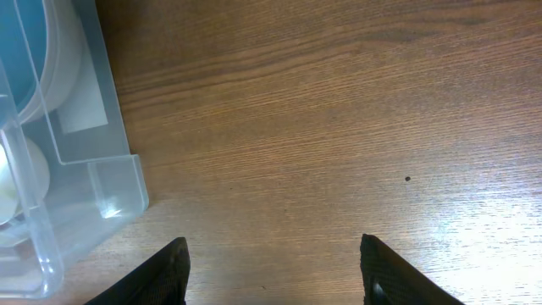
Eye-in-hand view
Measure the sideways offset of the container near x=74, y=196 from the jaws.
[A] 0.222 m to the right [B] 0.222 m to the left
B
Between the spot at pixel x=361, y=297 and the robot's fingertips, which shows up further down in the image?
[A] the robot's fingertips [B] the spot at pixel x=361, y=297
B
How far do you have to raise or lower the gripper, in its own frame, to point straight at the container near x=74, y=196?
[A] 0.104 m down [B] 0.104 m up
A
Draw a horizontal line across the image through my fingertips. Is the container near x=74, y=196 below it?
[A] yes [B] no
B
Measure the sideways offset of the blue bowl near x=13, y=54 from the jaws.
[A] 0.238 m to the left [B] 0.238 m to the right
A
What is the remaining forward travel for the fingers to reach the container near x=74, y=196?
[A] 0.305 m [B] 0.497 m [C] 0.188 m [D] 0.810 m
C
